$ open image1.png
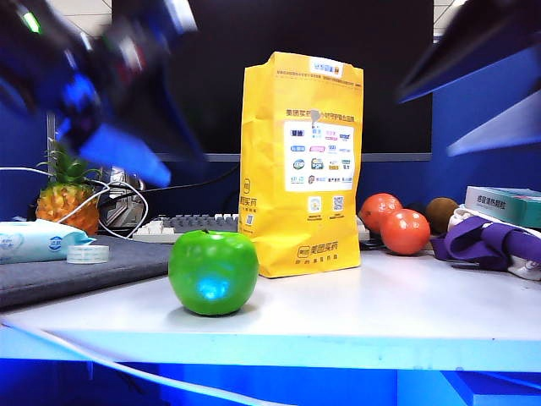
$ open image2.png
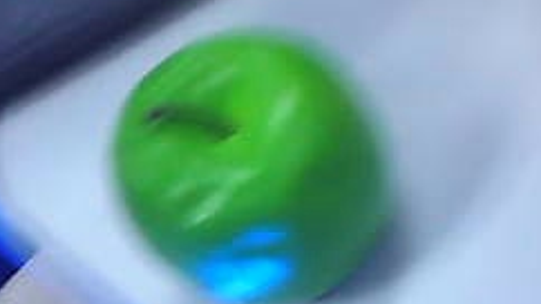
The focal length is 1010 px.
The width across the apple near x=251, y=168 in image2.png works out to 3 inches.
